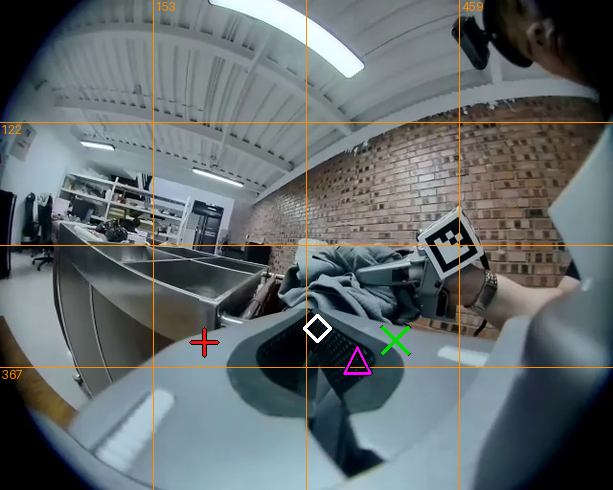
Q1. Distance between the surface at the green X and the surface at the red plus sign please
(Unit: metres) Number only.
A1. 0.077

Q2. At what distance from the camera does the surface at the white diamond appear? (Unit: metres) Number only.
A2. 0.074

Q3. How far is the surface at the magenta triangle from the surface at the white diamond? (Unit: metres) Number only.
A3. 0.031

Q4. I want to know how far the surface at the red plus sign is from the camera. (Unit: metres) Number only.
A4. 0.042

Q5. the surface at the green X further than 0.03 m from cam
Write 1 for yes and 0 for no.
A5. 1

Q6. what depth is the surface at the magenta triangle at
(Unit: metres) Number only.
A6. 0.047

